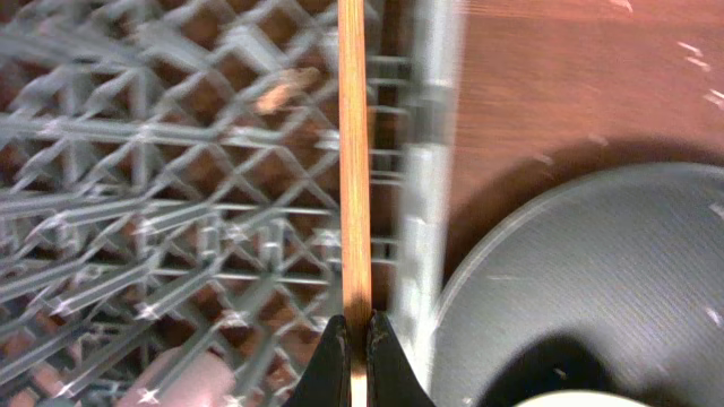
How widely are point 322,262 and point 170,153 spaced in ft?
0.481

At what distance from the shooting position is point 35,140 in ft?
0.916

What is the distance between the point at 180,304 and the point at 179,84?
0.175 metres

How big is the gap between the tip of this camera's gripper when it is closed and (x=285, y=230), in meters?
0.199

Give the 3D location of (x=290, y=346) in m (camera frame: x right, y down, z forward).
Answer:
(-0.060, 0.117, 0.302)

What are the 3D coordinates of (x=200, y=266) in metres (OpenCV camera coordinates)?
(-0.129, 0.049, 0.291)

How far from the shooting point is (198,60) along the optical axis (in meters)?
0.262

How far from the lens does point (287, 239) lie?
0.943 ft

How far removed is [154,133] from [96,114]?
0.145 ft

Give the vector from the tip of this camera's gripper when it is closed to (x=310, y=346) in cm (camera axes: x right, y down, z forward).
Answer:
(-4.2, 8.4, 20.7)

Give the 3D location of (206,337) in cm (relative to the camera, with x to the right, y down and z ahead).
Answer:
(-12.4, 10.5, 28.9)

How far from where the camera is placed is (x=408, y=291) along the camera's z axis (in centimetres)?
22.7

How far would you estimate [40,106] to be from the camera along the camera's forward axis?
0.275 m

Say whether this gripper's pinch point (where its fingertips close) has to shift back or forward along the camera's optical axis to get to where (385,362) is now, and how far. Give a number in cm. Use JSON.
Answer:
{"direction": "back", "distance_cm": 2.7}

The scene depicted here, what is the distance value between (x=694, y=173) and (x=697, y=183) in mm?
11

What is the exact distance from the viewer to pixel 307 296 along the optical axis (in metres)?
0.294

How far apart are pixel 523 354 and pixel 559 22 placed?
266 mm

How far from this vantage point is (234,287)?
296 millimetres

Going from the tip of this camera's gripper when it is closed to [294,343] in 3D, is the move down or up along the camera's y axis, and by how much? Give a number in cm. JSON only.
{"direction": "down", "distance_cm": 8.1}

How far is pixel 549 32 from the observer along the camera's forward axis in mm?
277

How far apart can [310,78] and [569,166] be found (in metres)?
0.213

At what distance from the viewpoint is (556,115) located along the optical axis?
0.932ft
